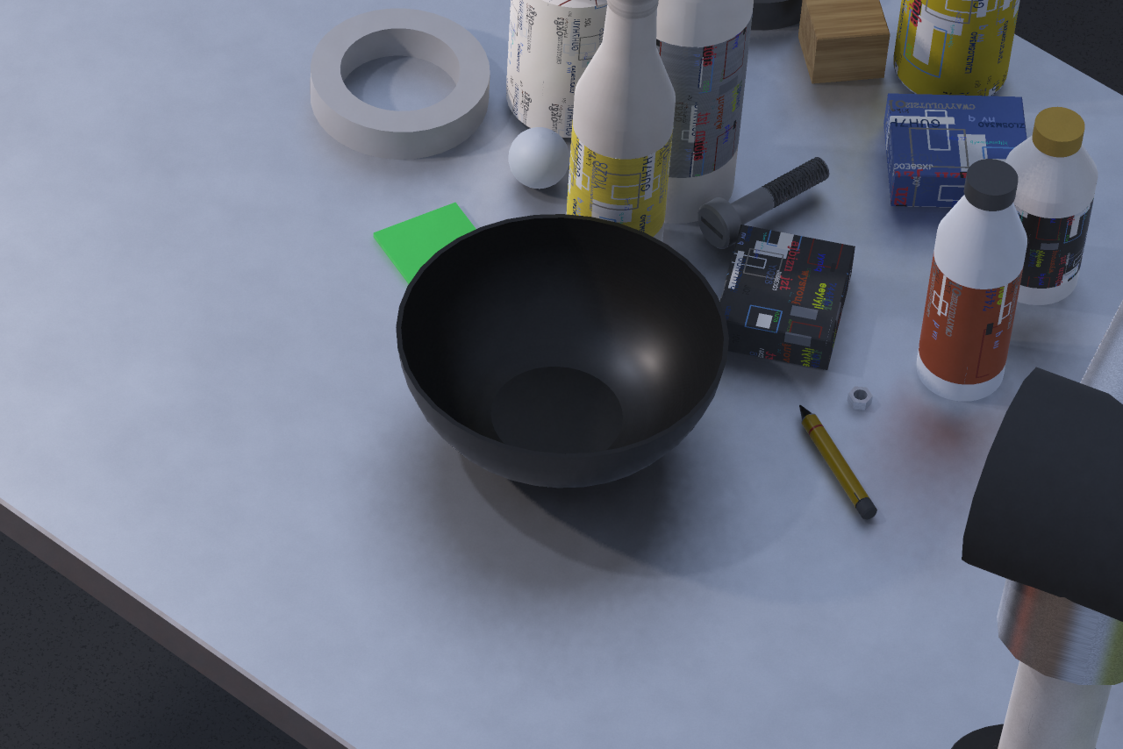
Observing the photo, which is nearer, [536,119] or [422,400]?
[422,400]

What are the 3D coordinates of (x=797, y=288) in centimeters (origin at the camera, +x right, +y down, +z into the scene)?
(14.3, -5.2, 262.3)

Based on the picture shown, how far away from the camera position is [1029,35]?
3.97m

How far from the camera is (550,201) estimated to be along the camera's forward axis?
8.860 feet

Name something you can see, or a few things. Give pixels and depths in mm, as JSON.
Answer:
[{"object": "bowl", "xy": [561, 348], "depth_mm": 2606}, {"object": "bottle", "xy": [973, 287], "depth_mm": 2530}]

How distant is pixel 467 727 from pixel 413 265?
355 millimetres

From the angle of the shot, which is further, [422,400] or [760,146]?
[760,146]

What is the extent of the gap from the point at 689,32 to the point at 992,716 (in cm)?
44.9

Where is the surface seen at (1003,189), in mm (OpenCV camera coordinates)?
(254, -107, 2494)

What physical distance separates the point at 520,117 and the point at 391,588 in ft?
1.27

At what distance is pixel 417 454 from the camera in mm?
2553

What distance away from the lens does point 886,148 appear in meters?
2.74

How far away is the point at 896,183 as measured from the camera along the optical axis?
269.6cm

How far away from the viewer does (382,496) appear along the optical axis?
99.61 inches

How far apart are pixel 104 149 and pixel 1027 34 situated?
1.46m

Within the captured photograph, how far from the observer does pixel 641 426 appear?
2.57 m

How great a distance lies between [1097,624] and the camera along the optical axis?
1838 millimetres
